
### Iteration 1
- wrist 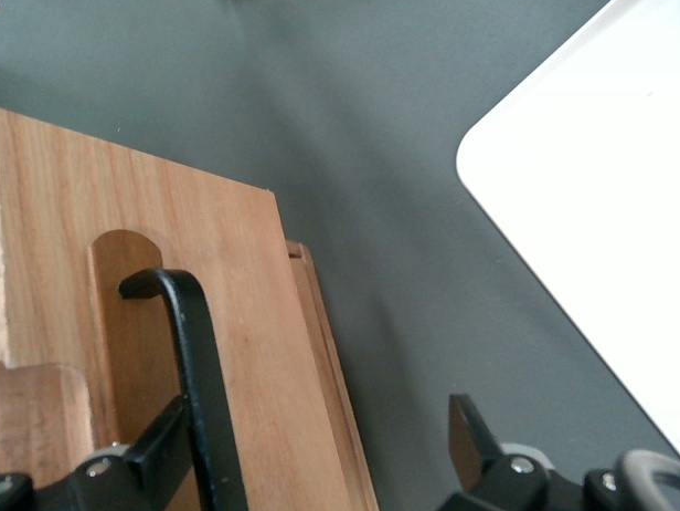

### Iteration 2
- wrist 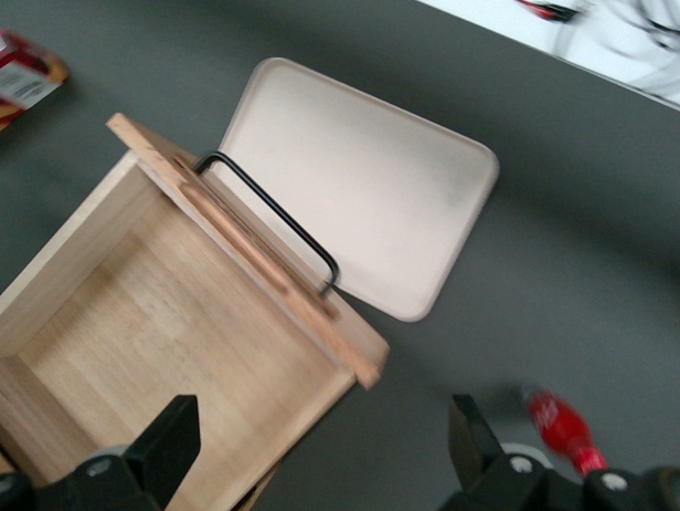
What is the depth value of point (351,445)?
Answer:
It's about 61.8 cm away.
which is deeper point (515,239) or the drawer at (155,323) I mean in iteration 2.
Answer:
point (515,239)
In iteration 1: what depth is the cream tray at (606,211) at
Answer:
Around 30.6 cm.
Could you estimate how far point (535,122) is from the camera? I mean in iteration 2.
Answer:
58.5 cm or so.
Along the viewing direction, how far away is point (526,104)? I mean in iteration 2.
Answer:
It's roughly 58.7 cm from the lens.
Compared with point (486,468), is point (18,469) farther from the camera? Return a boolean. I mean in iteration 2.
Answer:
true
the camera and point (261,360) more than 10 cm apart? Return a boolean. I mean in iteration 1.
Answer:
true
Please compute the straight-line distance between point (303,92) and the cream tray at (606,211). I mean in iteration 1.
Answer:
31.9 cm or so.
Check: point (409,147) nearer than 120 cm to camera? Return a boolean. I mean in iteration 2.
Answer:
true
